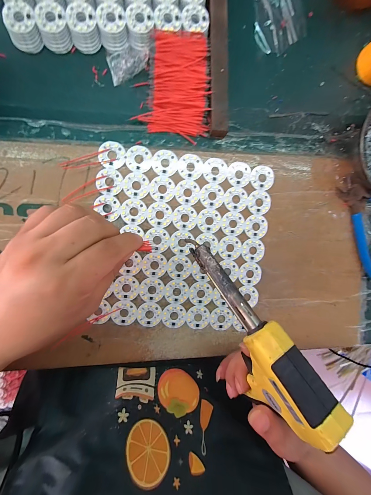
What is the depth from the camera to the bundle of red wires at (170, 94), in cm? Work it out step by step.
Edge pixels: (192, 32), (192, 144)
True span parallel to the image plane ≈ 12.9 cm
Span in the image = 144 - 32 = 112 px
Focal length ≈ 210 px
Distance = focal length × true span / span in the image = 210 × 12.9 / 112 = 24.2 cm
